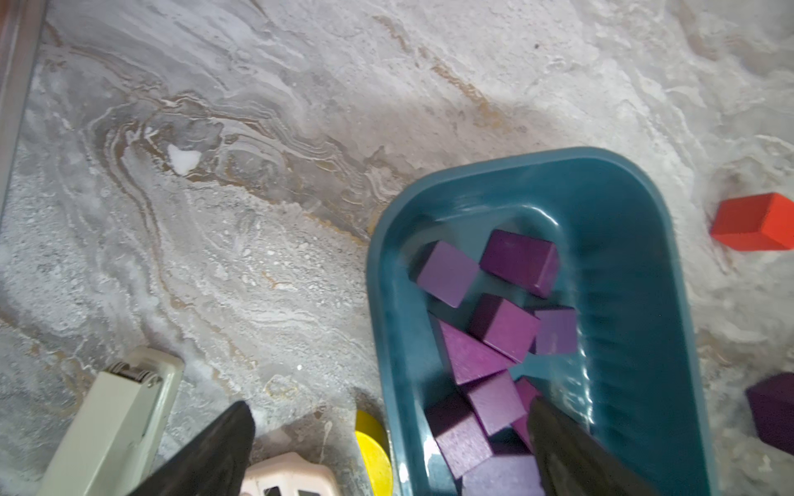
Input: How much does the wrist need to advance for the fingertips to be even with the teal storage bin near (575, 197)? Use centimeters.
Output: 12 centimeters.
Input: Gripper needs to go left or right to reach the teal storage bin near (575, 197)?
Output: Right.
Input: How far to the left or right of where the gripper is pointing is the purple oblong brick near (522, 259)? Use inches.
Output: Right 3 inches.
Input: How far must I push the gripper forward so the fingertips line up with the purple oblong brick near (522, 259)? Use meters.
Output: 0.10 meters.
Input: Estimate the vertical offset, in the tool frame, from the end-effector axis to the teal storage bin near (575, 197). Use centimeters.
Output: Up 4 centimeters.
